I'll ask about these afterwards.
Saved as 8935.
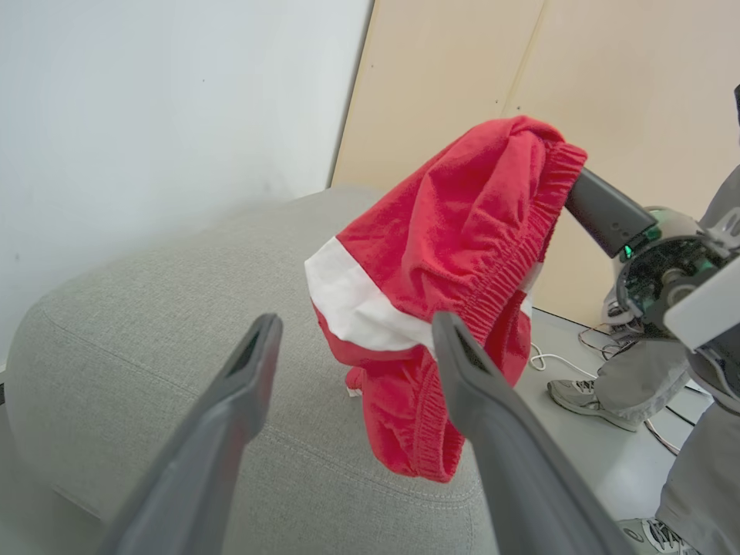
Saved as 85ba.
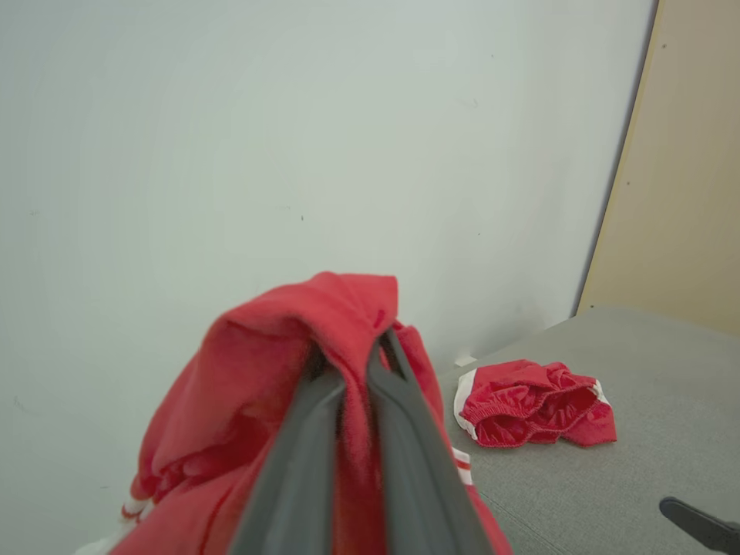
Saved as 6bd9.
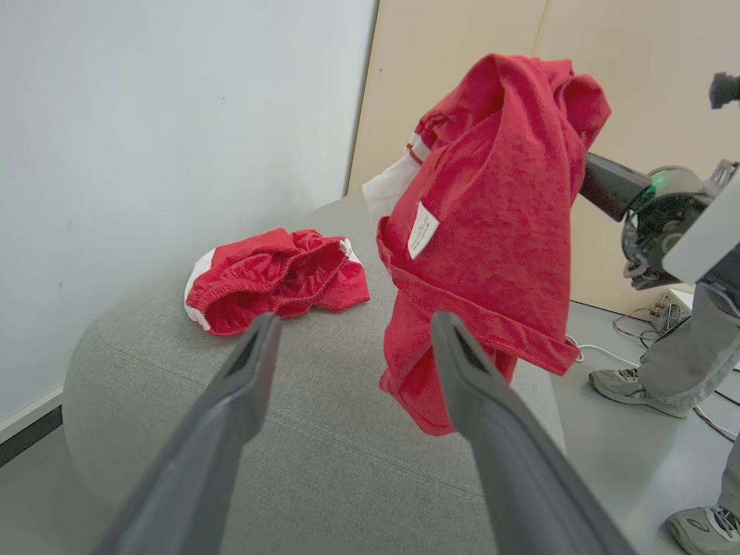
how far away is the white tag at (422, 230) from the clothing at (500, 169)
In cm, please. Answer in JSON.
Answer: {"result_cm": 4.8}
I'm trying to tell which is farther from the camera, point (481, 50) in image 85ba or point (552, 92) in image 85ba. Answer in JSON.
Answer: {"result": "point (552, 92) in image 85ba"}
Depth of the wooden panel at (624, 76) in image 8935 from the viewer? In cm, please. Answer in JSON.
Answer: {"result_cm": 124.7}
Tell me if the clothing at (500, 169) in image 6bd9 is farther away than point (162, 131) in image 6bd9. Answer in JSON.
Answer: {"result": false}
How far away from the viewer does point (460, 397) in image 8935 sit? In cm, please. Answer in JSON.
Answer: {"result_cm": 8.3}
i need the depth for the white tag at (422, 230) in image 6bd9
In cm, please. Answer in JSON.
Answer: {"result_cm": 20.7}
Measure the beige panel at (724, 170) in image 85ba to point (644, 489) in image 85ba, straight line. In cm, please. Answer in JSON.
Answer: {"result_cm": 122.4}
